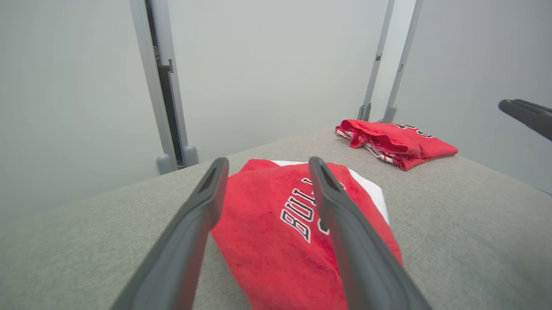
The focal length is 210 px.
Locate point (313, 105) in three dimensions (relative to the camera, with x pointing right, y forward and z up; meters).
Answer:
(0.170, 0.927, 0.192)

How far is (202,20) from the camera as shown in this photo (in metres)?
0.552

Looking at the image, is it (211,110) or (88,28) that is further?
(211,110)

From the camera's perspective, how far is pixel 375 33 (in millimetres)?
959

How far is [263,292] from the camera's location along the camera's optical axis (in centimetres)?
13.6

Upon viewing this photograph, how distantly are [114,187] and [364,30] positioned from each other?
1.103m

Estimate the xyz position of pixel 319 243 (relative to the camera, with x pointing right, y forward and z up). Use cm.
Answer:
(3.0, 14.1, -6.4)

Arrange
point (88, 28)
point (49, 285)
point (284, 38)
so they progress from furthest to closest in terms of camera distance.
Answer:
point (284, 38), point (88, 28), point (49, 285)

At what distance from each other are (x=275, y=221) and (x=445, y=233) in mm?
238

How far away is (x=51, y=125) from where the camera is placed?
0.441 m

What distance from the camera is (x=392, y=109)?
3.747ft

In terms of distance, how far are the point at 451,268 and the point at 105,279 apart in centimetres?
34.6

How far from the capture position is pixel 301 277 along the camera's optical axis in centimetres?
13.3

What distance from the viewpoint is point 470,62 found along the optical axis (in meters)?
0.829

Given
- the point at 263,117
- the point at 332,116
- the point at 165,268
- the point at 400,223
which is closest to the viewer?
the point at 165,268

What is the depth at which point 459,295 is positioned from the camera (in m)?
0.189

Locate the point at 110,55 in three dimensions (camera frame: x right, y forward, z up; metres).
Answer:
(-0.371, 0.459, 0.211)

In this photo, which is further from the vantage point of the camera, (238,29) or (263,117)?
(263,117)

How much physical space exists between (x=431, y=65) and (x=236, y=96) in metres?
0.903

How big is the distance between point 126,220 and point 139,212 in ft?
0.055

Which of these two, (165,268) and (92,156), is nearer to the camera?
(165,268)

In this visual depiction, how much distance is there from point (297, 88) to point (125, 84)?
0.570 m

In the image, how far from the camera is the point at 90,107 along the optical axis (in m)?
0.473
